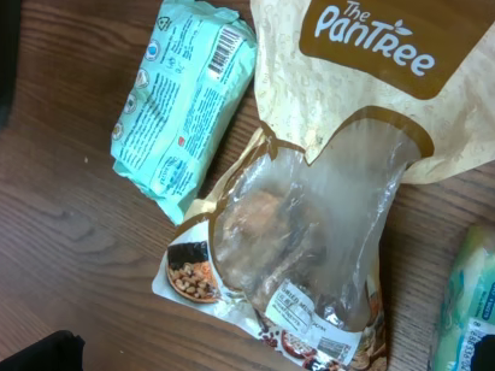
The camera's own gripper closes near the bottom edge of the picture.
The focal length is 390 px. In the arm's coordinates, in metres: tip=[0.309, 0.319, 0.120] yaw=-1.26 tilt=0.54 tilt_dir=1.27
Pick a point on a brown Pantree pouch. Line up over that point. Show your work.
Brown Pantree pouch: at (414, 84)
Going straight down, the gripper lands at: (368, 274)
Gap right in the image ~ 0.017 m
Gap up in the image ~ 0.073 m
Image right, in the arm's axes = (cos(yaw), sin(yaw)) = (cos(-1.26), sin(-1.26)) = (0.306, -0.952)
Image up, in the arm's axes = (-sin(yaw), cos(yaw)) = (0.952, 0.306)
Move = gap right * image right + gap up * image up = 0.017 * (0.306, -0.952) + 0.073 * (0.952, 0.306) = (0.075, 0.006) m
Target = tip + move = (0.309, 0.319) + (0.075, 0.006) = (0.384, 0.325) m
Distance to move = sqrt(0.075**2 + 0.006**2) = 0.075 m
Lined up already (within 0.02 m)? 0.075 >= 0.02, so no
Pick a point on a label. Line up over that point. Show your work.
Label: at (404, 37)
Going straight down, the gripper lands at: (368, 274)
Gap right in the image ~ 0.011 m
Gap up in the image ~ 0.092 m
Image right, in the arm's axes = (cos(yaw), sin(yaw)) = (cos(-1.26), sin(-1.26)) = (0.306, -0.952)
Image up, in the arm's axes = (-sin(yaw), cos(yaw)) = (0.952, 0.306)
Move = gap right * image right + gap up * image up = 0.011 * (0.306, -0.952) + 0.092 * (0.952, 0.306) = (0.091, 0.018) m
Target = tip + move = (0.309, 0.319) + (0.091, 0.018) = (0.400, 0.337) m
Distance to move = sqrt(0.091**2 + 0.018**2) = 0.093 m
Lined up already (within 0.02 m)? 0.093 >= 0.02, so no
